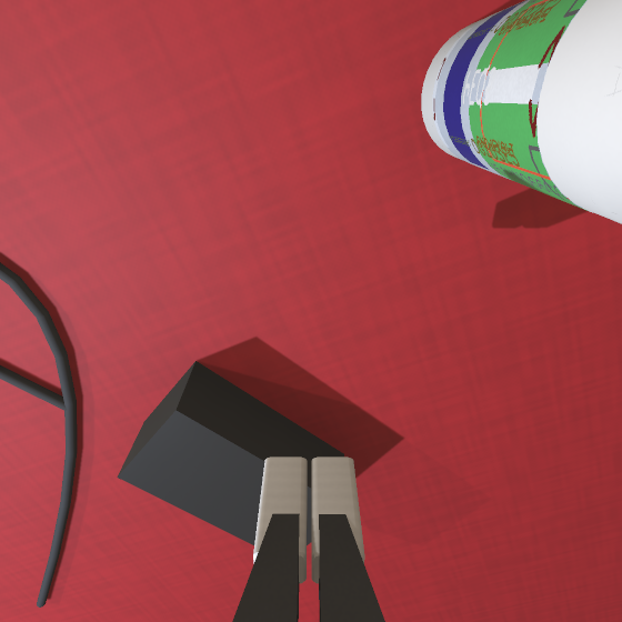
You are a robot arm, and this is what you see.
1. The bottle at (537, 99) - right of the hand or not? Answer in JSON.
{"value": true}
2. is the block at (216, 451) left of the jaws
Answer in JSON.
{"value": true}
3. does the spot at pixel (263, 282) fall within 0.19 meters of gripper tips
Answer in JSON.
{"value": true}
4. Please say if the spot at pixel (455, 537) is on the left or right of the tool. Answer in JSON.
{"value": "right"}
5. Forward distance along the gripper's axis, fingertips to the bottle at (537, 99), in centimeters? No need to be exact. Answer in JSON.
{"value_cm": 1}
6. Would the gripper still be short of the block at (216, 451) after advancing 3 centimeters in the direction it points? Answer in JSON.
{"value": true}
